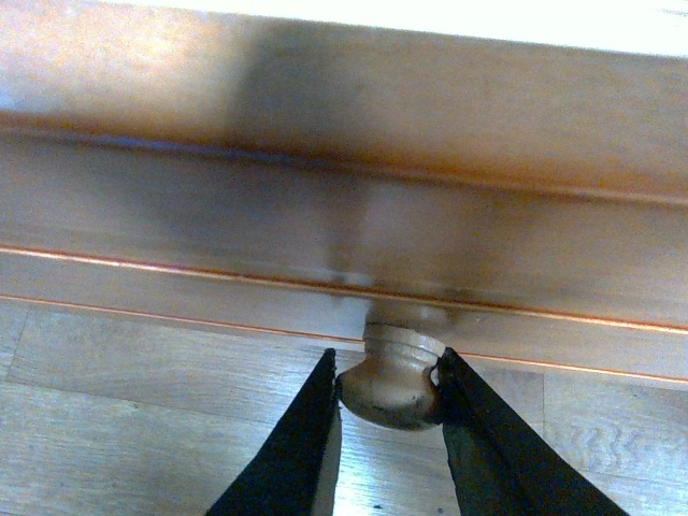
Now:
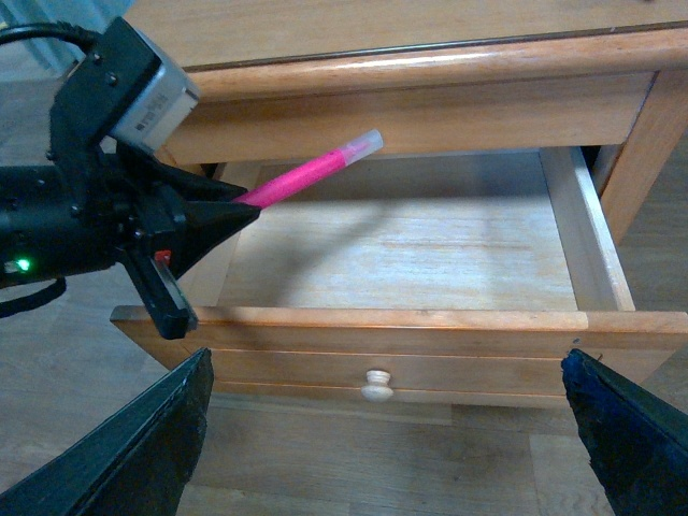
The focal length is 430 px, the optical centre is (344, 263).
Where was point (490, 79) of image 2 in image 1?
out of view
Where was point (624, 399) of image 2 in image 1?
on the gripper
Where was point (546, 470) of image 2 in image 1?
[560, 396]
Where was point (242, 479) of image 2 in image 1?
[134, 386]
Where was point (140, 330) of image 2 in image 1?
out of view
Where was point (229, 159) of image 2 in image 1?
out of view
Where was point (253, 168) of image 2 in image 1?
out of view
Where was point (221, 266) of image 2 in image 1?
out of view
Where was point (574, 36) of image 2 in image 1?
out of view
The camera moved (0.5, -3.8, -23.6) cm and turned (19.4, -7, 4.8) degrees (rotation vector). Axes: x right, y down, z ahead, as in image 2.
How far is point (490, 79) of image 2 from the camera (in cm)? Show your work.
Match in image 1: out of view, so can't triangulate
Depth by eye ≈ 28.1 cm
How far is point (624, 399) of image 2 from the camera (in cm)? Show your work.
Match in image 1: it moves with the camera, so can't triangulate
Depth by eye ≈ 8.0 cm
